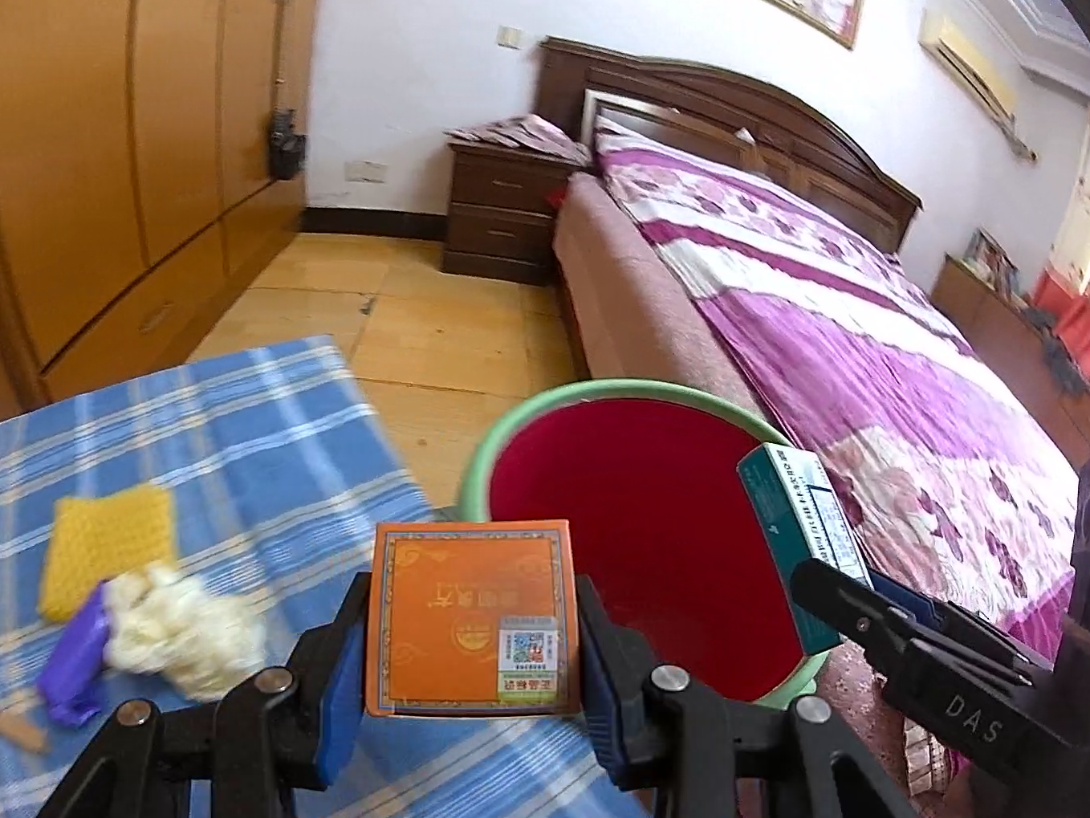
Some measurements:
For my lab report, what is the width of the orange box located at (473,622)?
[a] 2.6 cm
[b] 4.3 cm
[b]
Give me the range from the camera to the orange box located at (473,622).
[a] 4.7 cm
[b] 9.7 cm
[b]
